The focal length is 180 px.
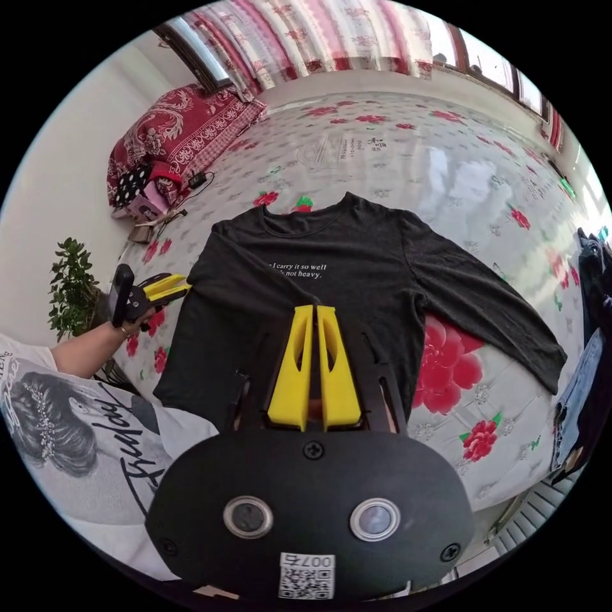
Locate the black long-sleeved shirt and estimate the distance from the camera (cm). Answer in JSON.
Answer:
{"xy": [357, 268], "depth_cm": 34.2}

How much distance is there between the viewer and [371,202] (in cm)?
37.7

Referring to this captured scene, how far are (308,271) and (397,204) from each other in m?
0.289

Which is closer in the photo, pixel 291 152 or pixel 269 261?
pixel 269 261

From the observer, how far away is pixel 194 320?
428 millimetres

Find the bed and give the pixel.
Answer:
(446,165)

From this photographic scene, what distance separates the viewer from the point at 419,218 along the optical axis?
12.57 inches

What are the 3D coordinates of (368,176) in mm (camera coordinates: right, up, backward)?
(180, 404, -419)

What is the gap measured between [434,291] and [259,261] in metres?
0.390

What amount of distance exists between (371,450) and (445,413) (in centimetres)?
31.2

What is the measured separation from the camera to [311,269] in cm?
37.2

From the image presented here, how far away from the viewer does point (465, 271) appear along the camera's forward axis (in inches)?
10.70

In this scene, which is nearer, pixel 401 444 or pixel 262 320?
pixel 401 444

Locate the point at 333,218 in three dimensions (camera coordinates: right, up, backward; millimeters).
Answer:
(63, 231, -398)

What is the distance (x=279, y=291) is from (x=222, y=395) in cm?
26.3

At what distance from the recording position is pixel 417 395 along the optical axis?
250mm

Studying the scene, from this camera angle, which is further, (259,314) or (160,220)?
(160,220)

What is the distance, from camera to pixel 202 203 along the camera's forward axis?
63.4 centimetres

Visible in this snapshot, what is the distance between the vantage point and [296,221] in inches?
16.72
